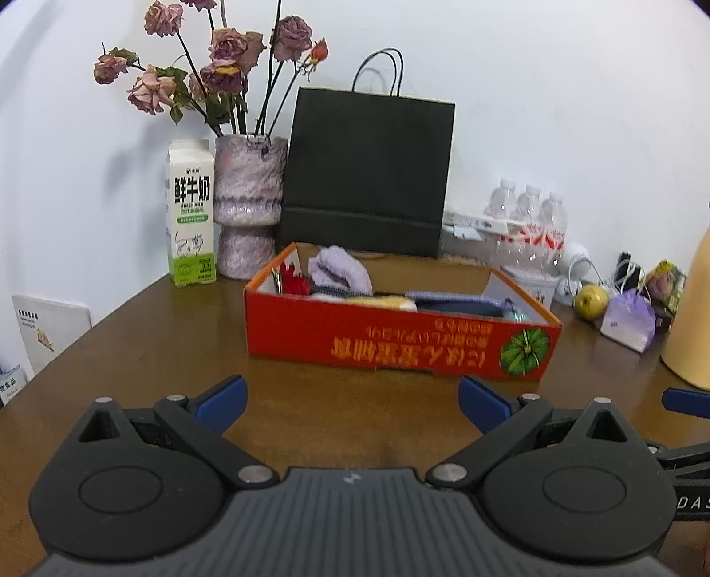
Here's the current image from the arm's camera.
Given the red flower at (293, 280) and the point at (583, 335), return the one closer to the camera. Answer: The red flower at (293, 280)
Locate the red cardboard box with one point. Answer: (400, 340)
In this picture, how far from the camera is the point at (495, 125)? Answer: 548 millimetres
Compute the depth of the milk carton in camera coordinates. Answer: 451 millimetres
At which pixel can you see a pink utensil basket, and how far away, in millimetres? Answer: Not visible
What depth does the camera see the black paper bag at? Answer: 482 millimetres
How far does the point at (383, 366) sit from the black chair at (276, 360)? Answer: No black chair in view
